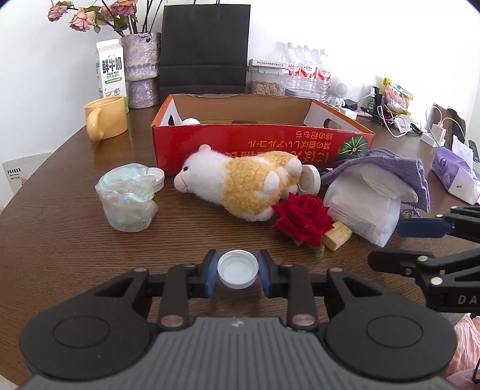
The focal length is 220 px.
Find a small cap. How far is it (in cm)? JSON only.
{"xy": [237, 267], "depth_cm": 13.6}
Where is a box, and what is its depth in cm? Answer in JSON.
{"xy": [239, 125], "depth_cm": 25.8}
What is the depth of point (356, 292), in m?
0.078
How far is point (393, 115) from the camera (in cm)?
73.0
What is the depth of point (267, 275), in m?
0.110
